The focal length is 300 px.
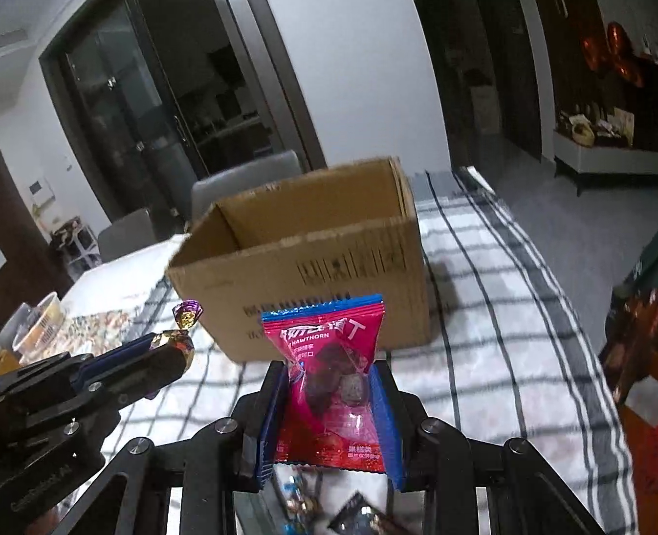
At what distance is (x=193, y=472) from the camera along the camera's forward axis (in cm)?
5.4

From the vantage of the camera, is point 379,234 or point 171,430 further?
point 171,430

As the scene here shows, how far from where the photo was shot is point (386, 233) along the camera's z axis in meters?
0.20

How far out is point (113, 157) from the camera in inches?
60.17

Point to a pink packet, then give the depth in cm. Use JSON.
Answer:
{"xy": [331, 372], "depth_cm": 11.0}

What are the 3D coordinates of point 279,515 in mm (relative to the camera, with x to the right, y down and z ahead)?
(-40, 197, 179)

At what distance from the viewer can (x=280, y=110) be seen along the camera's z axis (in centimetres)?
137.4

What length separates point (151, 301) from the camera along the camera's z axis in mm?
545

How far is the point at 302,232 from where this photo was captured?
0.38 m

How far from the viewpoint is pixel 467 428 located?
0.675 ft

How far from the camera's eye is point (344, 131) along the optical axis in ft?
4.22

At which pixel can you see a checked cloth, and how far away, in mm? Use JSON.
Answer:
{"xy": [510, 343], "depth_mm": 254}

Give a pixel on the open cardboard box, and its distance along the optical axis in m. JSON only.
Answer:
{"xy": [314, 264], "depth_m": 0.228}

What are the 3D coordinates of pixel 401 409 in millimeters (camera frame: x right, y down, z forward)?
(22, 43, 83)

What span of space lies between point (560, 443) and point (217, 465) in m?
0.26

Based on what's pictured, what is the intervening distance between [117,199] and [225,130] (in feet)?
6.01

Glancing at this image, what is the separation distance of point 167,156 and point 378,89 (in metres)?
1.23

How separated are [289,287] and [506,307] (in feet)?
0.76

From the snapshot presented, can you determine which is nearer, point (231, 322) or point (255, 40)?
point (231, 322)

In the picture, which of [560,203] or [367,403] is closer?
[367,403]
